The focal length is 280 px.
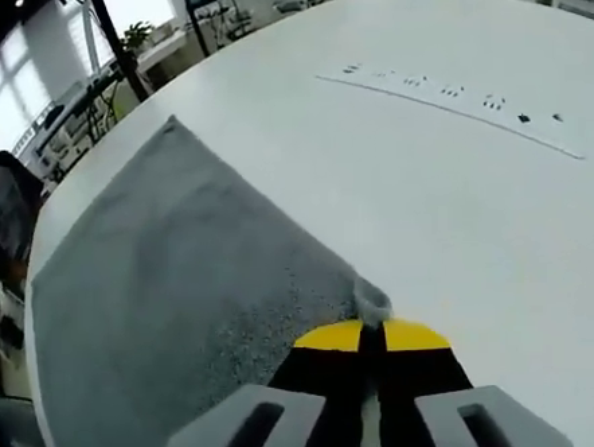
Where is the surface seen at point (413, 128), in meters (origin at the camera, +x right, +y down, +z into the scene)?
(0.092, -0.077, 0.206)

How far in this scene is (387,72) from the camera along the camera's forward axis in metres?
0.274

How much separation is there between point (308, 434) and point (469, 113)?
0.802 ft

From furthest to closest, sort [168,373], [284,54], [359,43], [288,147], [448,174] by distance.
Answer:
[284,54], [359,43], [288,147], [448,174], [168,373]

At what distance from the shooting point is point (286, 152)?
0.241 meters

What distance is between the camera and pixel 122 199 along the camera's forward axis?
0.267 m

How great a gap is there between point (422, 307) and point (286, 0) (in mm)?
3640

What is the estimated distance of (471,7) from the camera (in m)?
0.376

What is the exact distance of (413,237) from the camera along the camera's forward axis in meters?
0.154

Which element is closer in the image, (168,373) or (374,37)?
(168,373)

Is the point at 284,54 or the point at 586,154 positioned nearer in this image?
the point at 586,154

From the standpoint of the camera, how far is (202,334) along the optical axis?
150 millimetres

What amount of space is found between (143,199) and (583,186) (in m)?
0.372

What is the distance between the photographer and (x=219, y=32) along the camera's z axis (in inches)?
75.49

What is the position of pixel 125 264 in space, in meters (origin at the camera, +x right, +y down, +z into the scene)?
(-0.147, 0.037, 0.207)

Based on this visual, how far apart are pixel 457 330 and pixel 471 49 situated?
1.125 ft

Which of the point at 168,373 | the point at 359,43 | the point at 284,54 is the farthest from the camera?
the point at 284,54

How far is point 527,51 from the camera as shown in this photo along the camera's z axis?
225 millimetres

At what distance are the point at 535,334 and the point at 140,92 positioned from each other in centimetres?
100.1

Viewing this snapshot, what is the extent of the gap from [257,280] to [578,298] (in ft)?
0.591

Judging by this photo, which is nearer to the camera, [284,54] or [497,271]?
[497,271]

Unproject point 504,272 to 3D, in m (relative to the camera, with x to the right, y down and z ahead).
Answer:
(0.107, 0.029, 0.119)

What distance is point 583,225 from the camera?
0.106 m
